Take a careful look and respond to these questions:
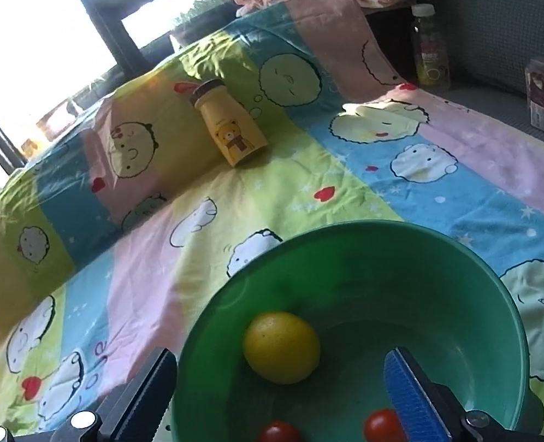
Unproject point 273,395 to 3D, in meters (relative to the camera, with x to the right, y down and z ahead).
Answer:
(0.000, 0.128, 0.225)

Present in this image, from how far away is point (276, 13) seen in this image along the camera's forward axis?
0.53 metres

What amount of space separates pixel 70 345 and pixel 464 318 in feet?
1.51

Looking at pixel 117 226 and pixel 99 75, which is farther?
pixel 99 75

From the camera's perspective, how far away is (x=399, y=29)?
530 mm

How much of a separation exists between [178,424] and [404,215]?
0.27 meters

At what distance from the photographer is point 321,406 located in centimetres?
20.7

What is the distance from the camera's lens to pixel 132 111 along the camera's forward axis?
513mm

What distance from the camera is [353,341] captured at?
23.4cm

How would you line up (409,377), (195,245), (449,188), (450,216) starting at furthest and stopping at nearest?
(195,245) > (449,188) > (450,216) > (409,377)

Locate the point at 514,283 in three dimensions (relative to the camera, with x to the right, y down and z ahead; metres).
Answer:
(0.193, 0.044, 0.214)

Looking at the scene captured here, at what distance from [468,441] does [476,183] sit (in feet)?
1.06

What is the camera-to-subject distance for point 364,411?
7.56 inches

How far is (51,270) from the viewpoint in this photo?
540 millimetres

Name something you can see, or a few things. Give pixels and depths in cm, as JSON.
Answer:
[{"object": "bowl", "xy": [498, 293], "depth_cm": 14.4}, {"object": "yellow lemon", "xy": [282, 348], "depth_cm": 21.0}]

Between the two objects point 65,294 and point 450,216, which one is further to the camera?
point 65,294

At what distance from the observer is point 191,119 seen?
52.6cm

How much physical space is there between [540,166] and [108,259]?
610 millimetres
